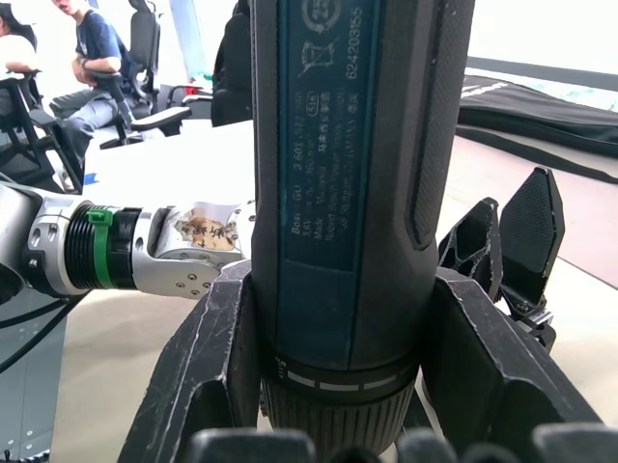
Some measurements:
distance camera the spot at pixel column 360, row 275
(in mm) around 65mm
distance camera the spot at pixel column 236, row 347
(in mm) around 63mm
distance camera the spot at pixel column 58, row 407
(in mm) around 232mm
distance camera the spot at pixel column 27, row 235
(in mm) around 232mm
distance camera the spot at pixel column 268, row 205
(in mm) around 67mm
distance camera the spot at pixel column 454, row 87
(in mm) around 61mm
